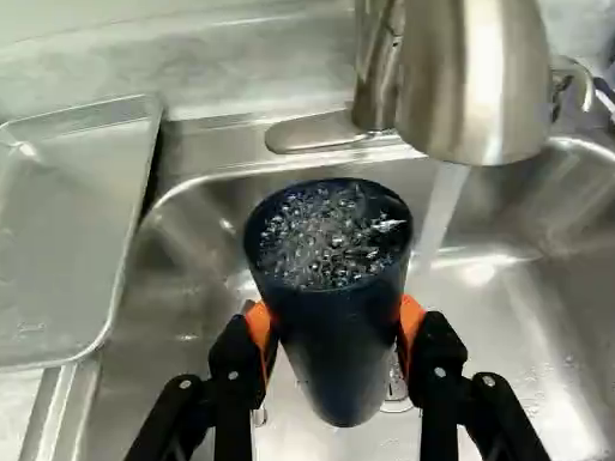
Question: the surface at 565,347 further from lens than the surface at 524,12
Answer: Yes.

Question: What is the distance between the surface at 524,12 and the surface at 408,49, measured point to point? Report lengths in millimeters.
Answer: 38 mm.

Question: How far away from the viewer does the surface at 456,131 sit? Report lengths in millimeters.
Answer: 92 mm.

